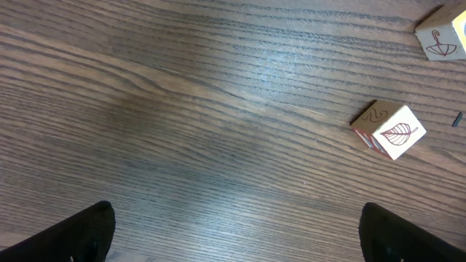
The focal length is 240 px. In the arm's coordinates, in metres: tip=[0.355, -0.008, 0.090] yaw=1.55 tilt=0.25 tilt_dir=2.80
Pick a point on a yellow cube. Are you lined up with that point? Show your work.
Yellow cube: at (443, 40)
Spot straight below the gripper: (223, 146)
Offset right in the image ≈ 0.152 m
Offset up in the image ≈ 0.082 m
Image right, in the arm's axes = (cos(yaw), sin(yaw)) = (cos(1.55), sin(1.55)) = (0.021, 1.000)
Image up, in the arm's axes = (-sin(yaw), cos(yaw)) = (-1.000, 0.021)
Move = offset right · image right + offset up · image up = 0.152 · (0.021, 1.000) + 0.082 · (-1.000, 0.021) = (-0.079, 0.154) m
Target = tip + move = (0.355, -0.008) + (-0.079, 0.154) = (0.276, 0.146) m
Length of the move = √((-0.079)² + 0.154²) = 0.173 m
Lined up (within 0.02 m)? 0.173 ≥ 0.02, so no
